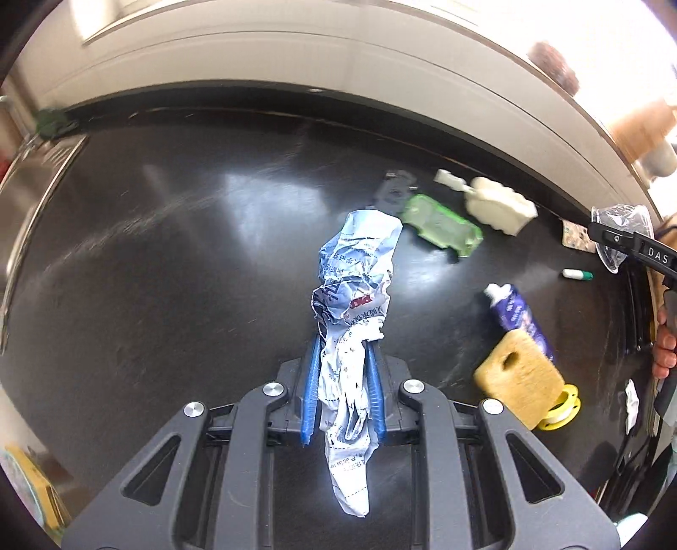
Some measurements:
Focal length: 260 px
Prompt: Which is the closer of the two, the spot at pixel <392, 230> or the spot at pixel <283, 202>?
Response: The spot at pixel <392, 230>.

Prompt: I'd like the distance from the camera to the spot at pixel <400, 188>. Use millimeters.
Response: Roughly 243 mm.

Prompt: Is the spot at pixel <318, 306> at a shallower depth than the spot at pixel <234, 202>?
Response: Yes

Prompt: How far off is the spot at pixel <472, 79> from whoever took this picture, in millimeters?
Response: About 195 mm from the camera.

Prompt: The spot at pixel <541, 130> — depth, in millimeters?
Response: Maybe 213 mm.

